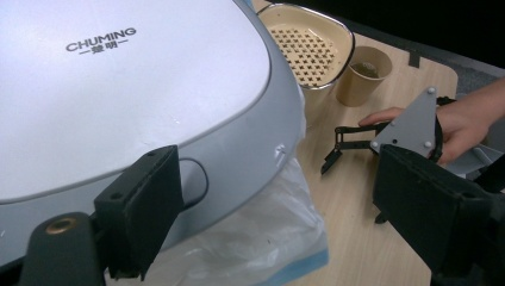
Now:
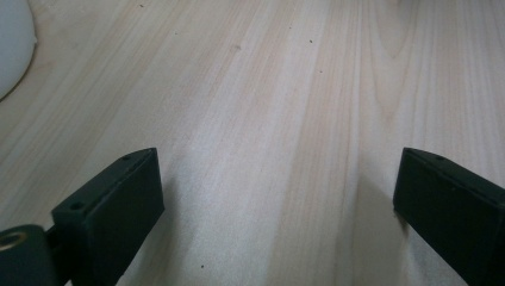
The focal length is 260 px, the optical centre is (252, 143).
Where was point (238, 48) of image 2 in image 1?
[324, 214]
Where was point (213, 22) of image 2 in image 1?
[315, 198]
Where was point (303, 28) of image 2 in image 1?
[350, 207]
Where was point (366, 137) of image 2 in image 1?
[366, 263]
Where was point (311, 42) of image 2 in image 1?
[352, 216]
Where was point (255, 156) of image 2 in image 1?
[328, 264]
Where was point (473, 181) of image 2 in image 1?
on the gripper
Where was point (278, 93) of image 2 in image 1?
[338, 239]
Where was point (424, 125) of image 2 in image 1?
[387, 262]
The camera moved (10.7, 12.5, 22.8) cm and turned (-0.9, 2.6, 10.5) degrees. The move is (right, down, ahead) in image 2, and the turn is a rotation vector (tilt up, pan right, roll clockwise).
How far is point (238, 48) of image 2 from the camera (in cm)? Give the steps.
Match in image 1: (324, 214)
Lens distortion: small
Without the rotation = (324, 214) rotated by (0.9, -2.6, -10.5) degrees = (322, 196)
Parallax in y = 196 - 48 = 148 px
Pixels from centre = 196 - 143 = 53 px
Depth = (focal length * move down - pixels from centre * move ahead) / parallax = (260 * 12.5 - 53 * 22.8) / 148 = (3250 - 1208.4) / 148 = 2041.6 / 148 = 13.8 cm
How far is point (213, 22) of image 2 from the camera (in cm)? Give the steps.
Match in image 1: (315, 198)
Lens distortion: small
Without the rotation = (315, 198) rotated by (0.9, -2.6, -10.5) degrees = (311, 182)
Parallax in y = 182 - 22 = 160 px
Pixels from centre = 182 - 143 = 39 px
Depth = (focal length * move down - pixels from centre * move ahead) / parallax = (260 * 12.5 - 39 * 22.8) / 160 = (3250 - 889.2) / 160 = 2360.8 / 160 = 14.8 cm
